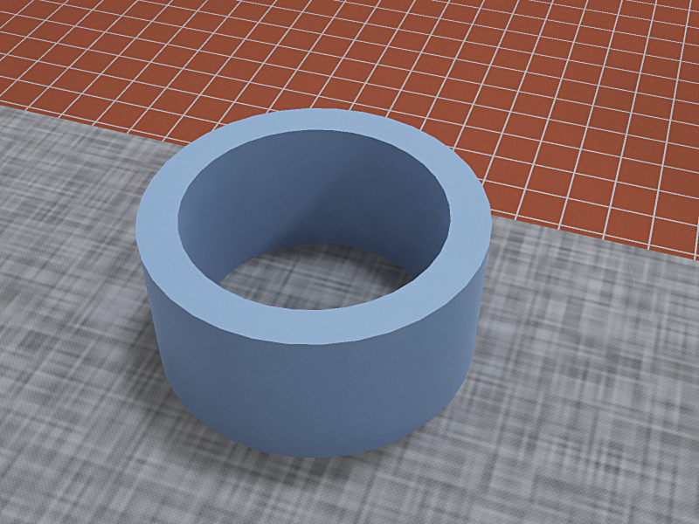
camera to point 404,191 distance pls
29.3 centimetres
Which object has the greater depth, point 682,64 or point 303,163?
point 682,64
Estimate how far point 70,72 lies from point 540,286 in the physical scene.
132.1 centimetres
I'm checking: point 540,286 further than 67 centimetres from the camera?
nope
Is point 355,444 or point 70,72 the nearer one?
point 355,444
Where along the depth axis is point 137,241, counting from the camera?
25.4 centimetres
